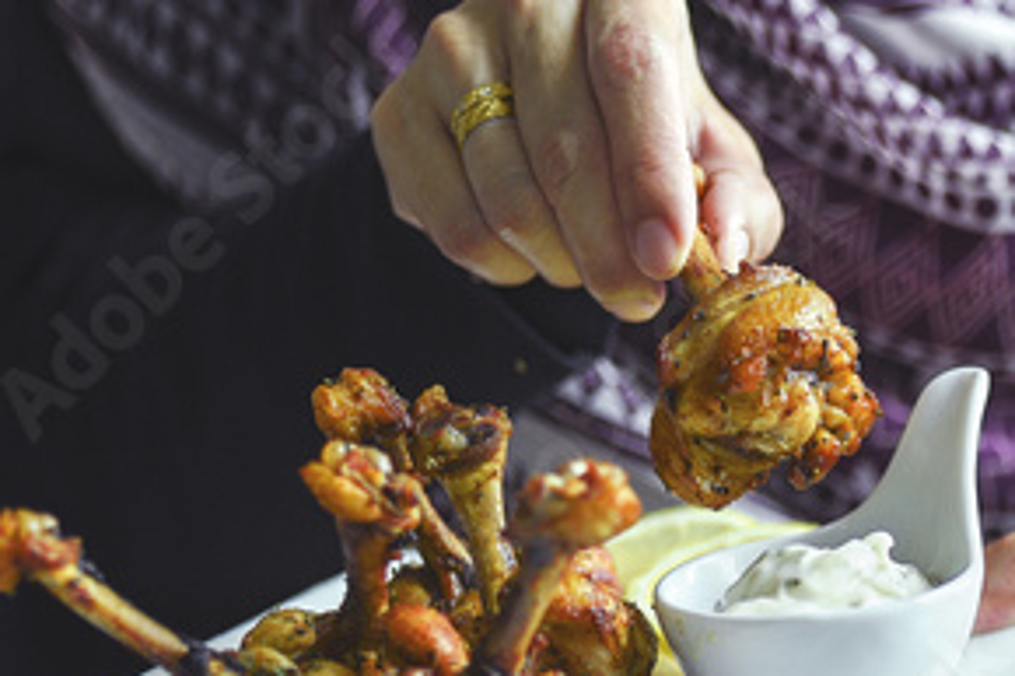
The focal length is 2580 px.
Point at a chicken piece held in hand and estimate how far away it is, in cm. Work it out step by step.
Location: (754, 383)
Opposite edges: (729, 502), (775, 267)
Span in pixels = √((775 - 729)² + (502 - 267)²) = 239 px
Physical span ≈ 5.7 cm
Distance from the camera = focal length × physical span / span in pixels = 2580 × 5.7 / 239 = 61.5 cm
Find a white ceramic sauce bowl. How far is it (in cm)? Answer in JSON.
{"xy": [862, 639], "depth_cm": 59.1}
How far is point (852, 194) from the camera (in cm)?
86.7
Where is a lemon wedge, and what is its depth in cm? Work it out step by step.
Location: (680, 548)
Opposite edges: (624, 593), (803, 520)
Span in pixels = √((803 - 624)² + (593 - 520)²) = 193 px
Physical span ≈ 5.9 cm
Distance from the camera = focal length × physical span / span in pixels = 2580 × 5.9 / 193 = 78.9 cm
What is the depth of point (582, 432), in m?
0.865
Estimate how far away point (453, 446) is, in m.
0.611
